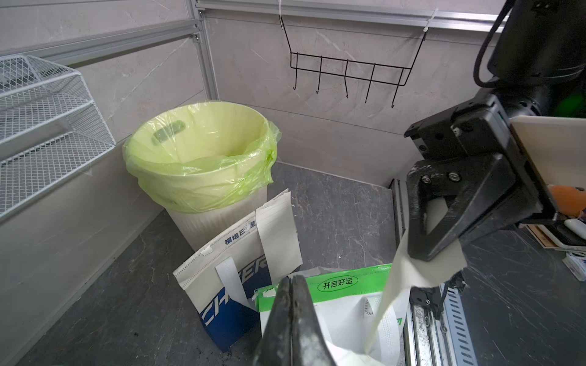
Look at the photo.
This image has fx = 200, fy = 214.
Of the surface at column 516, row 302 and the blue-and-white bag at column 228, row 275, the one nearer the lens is the blue-and-white bag at column 228, row 275.
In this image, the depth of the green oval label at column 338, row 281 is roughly 25 cm.
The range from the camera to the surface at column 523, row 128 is 13 cm.
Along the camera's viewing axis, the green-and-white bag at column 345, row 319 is 26 cm out.
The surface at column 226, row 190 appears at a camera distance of 36 cm.
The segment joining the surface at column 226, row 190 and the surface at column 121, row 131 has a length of 36 cm.
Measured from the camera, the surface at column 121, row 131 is 50 cm away.
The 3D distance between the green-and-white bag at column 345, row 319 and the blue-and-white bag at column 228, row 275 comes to 17 cm.
